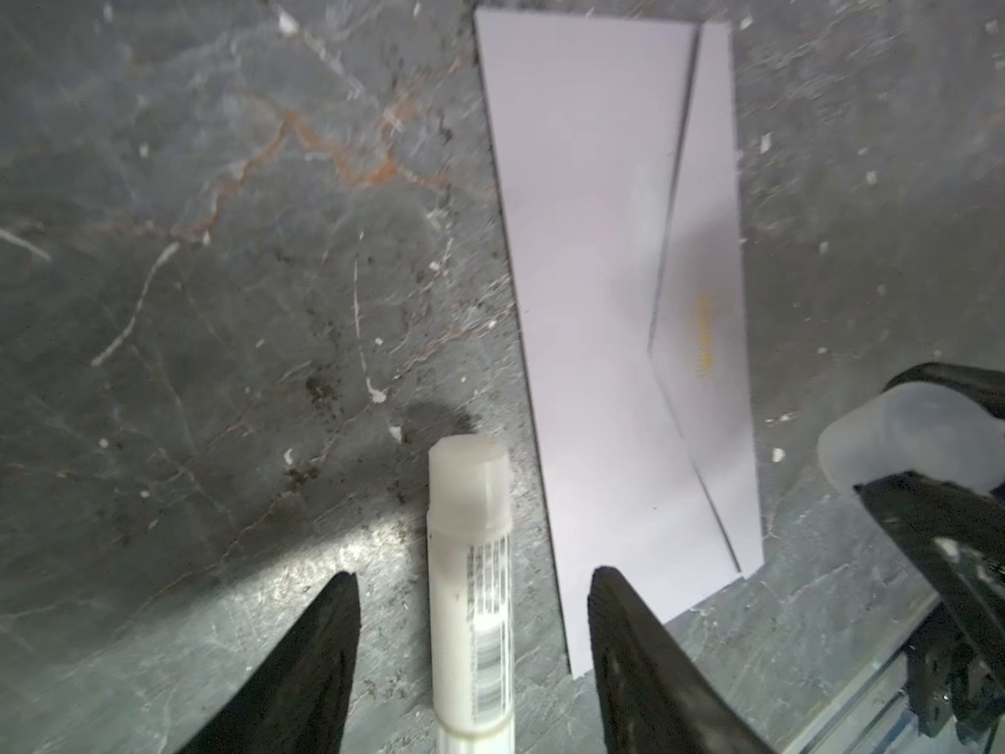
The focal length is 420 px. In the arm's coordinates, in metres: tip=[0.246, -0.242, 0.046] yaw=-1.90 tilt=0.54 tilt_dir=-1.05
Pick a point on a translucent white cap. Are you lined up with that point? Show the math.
Translucent white cap: at (909, 443)
Spot straight below the gripper: (433, 540)
Error right in the image ≈ 0.093 m
Error up in the image ≈ 0.032 m
Image right, in the arm's axes = (cos(yaw), sin(yaw)) = (cos(-1.90), sin(-1.90)) = (-0.323, -0.946)
Image up, in the arm's axes = (-sin(yaw), cos(yaw)) = (0.946, -0.323)
Move = error right * image right + error up * image up = 0.093 * (-0.323, -0.946) + 0.032 * (0.946, -0.323) = (0.000, -0.098) m
Target = tip + move = (0.246, -0.242) + (0.000, -0.098) = (0.246, -0.340) m
Length of the move = sqrt(0.000^2 + (-0.098)^2) = 0.098 m
Lined up (within 0.02 m)? 0.098 >= 0.02, so no
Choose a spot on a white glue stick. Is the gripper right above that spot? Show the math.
White glue stick: at (470, 522)
Spot straight below the gripper: (433, 540)
Error right in the image ≈ 0.010 m
Error up in the image ≈ 0.005 m
Image right, in the arm's axes = (cos(yaw), sin(yaw)) = (cos(-1.90), sin(-1.90)) = (-0.323, -0.946)
Image up, in the arm's axes = (-sin(yaw), cos(yaw)) = (0.946, -0.323)
Move = error right * image right + error up * image up = 0.010 * (-0.323, -0.946) + 0.005 * (0.946, -0.323) = (0.001, -0.011) m
Target = tip + move = (0.246, -0.242) + (0.001, -0.011) = (0.247, -0.253) m
Length of the move = sqrt(0.001^2 + (-0.011)^2) = 0.011 m
Lined up (within 0.02 m)? 0.011 < 0.02, so yes
